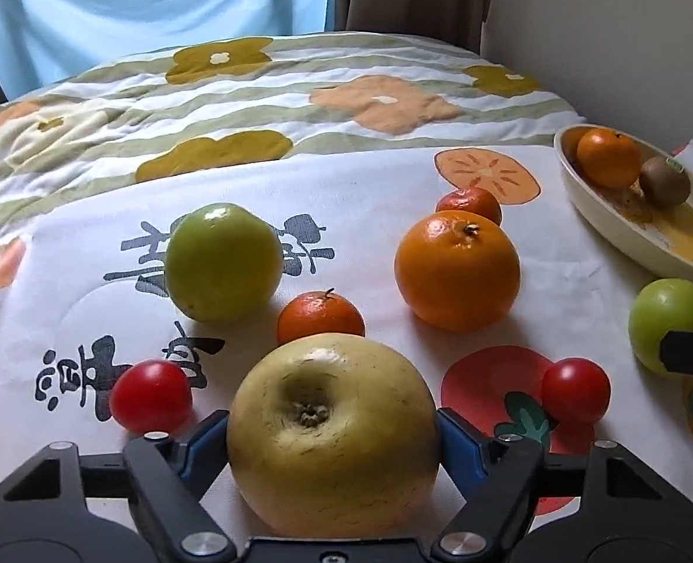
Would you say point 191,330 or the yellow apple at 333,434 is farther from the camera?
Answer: point 191,330
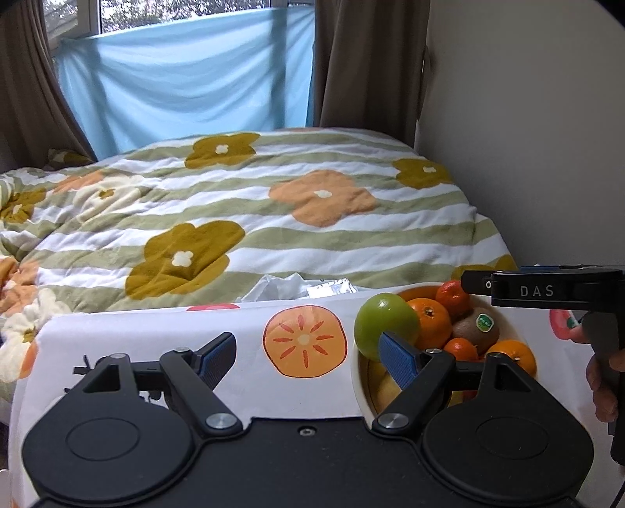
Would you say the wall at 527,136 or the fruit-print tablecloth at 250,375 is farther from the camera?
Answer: wall
